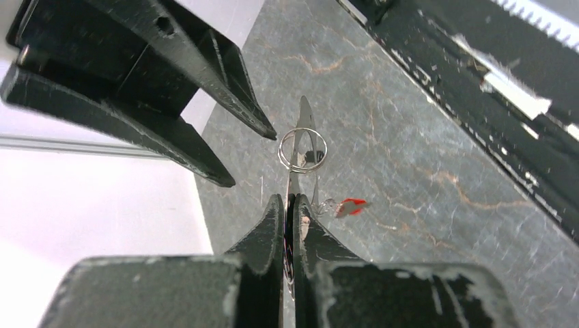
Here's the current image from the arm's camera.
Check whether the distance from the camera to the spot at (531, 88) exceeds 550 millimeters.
no
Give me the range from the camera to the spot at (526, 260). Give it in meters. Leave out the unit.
0.295
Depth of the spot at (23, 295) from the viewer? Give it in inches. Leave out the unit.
23.9
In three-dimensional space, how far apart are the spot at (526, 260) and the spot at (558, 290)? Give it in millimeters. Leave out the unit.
32
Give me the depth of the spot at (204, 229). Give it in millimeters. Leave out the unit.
907
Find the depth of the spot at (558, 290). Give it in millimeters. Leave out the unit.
276
